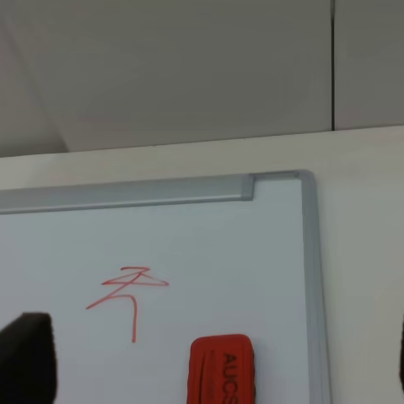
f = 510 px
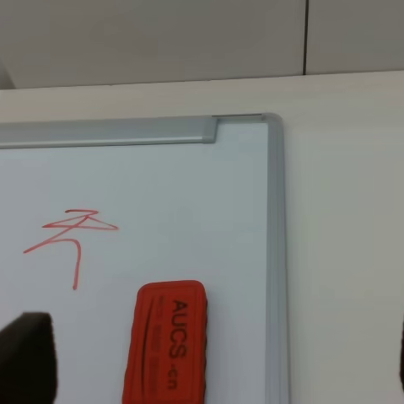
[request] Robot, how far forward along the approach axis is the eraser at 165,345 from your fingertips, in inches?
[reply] Close to 8.7 inches.
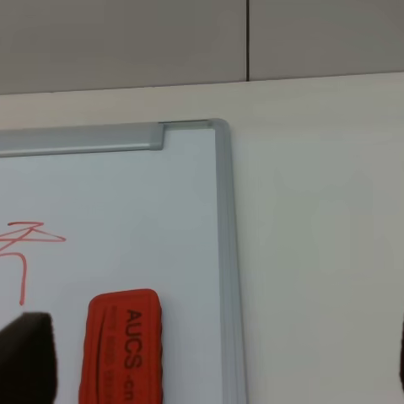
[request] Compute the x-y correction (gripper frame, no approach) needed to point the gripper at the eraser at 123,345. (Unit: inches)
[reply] Jog 2.5 inches to the left and 6.9 inches down.
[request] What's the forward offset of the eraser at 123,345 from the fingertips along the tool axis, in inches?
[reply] Roughly 8.7 inches.
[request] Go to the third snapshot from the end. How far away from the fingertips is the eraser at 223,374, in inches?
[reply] Estimated at 13.8 inches.
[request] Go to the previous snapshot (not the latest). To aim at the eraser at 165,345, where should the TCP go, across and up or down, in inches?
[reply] I'd say 1.3 inches to the left and 7.0 inches down.
